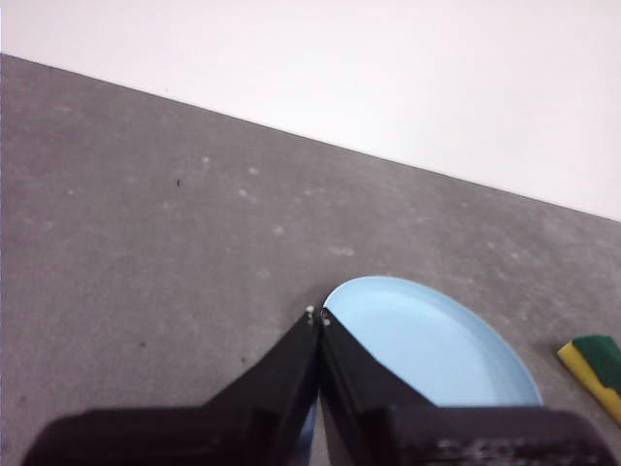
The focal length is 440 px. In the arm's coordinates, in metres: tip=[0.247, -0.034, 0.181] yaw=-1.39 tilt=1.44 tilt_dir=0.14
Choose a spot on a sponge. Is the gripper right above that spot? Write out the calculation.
Sponge: pixel (592, 356)
Spot straight below the gripper: below the image
Gap right in the image ≈ 0.344 m
Gap up in the image ≈ 0.237 m
Image right, in the arm's axes = (cos(yaw), sin(yaw)) = (cos(-1.39), sin(-1.39)) = (0.180, -0.984)
Image up, in the arm's axes = (-sin(yaw), cos(yaw)) = (0.984, 0.180)
Move = gap right × image right + gap up × image up = 0.344 × (0.180, -0.984) + 0.237 × (0.984, 0.180) = (0.295, -0.296) m
New position = tip + move = (0.247, -0.034) + (0.295, -0.296) = (0.542, -0.330) m
Length of the move = √(0.295² + (-0.296)²) = 0.418 m
Lined up (within 0.02 m)? 0.418 ≥ 0.02, so no
